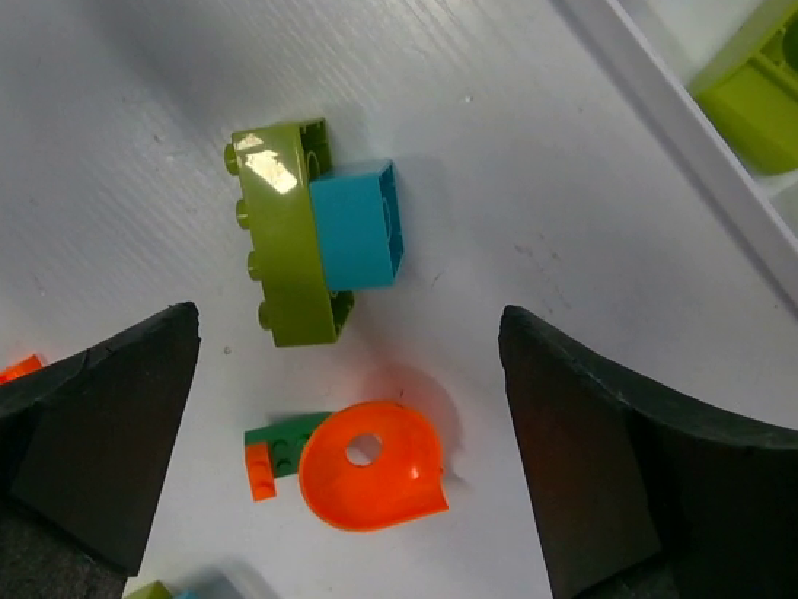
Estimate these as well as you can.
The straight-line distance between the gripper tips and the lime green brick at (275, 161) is five centimetres.
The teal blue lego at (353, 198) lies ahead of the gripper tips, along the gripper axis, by three centimetres.
